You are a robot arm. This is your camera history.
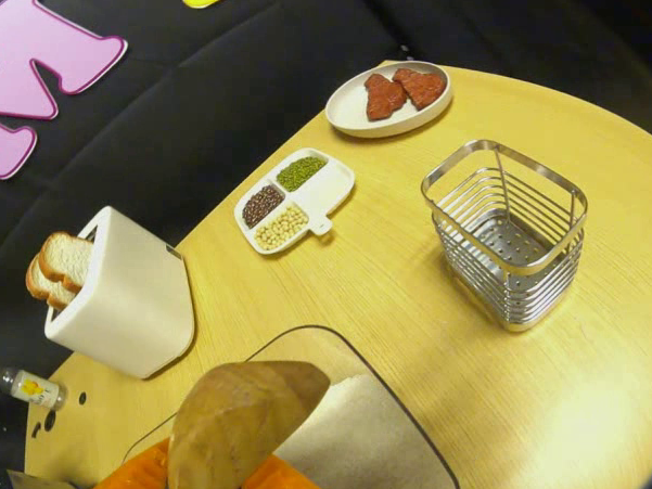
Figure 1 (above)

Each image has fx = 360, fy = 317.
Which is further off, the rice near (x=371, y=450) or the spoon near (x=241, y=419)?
The rice

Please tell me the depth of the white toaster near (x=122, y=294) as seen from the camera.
316 millimeters

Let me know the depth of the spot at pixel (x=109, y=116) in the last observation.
492 millimeters

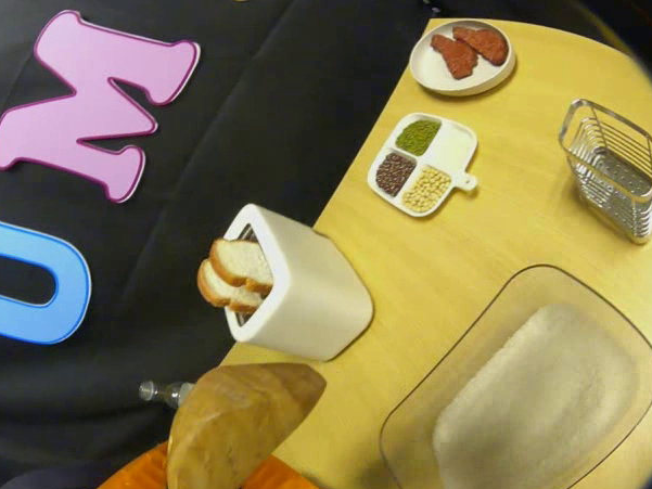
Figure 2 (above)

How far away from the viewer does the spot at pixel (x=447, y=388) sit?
334 millimeters

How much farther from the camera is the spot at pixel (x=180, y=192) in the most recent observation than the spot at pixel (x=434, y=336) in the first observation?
327 millimeters

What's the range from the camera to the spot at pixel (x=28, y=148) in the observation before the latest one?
420 millimeters

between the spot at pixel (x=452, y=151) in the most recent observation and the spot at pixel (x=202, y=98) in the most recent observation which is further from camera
The spot at pixel (x=202, y=98) in the most recent observation

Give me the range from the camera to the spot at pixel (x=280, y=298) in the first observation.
375 millimeters

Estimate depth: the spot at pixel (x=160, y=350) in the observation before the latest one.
366 millimeters

